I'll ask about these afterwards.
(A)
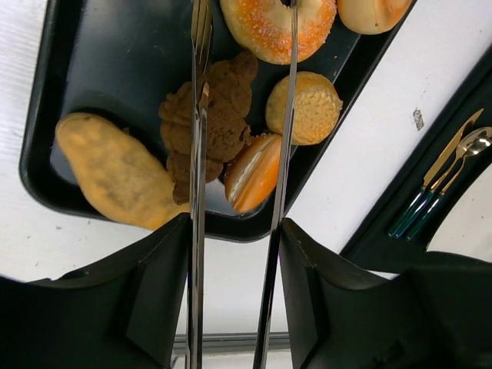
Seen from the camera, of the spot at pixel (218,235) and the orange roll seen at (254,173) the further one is the spot at pixel (218,235).
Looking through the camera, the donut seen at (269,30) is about 209 millimetres away.
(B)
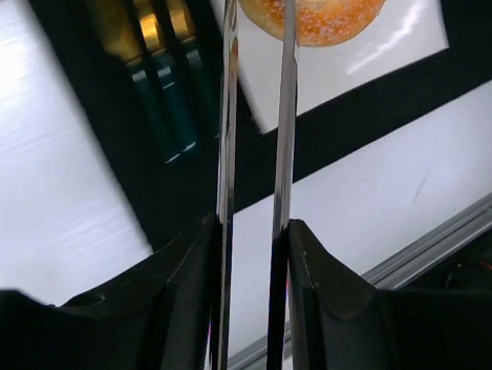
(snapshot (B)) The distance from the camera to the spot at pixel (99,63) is 290 millimetres.
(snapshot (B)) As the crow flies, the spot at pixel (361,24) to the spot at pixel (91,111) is 197 millimetres.
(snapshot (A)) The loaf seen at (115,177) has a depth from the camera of 227 millimetres.
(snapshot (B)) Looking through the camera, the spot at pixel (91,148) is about 315 millimetres away.
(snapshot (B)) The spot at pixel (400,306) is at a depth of 33 millimetres.
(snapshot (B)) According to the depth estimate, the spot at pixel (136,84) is 303 millimetres from the camera.
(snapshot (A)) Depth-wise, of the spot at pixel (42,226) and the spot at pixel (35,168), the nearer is the spot at pixel (35,168).
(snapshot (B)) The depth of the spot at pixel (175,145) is 328 millimetres.
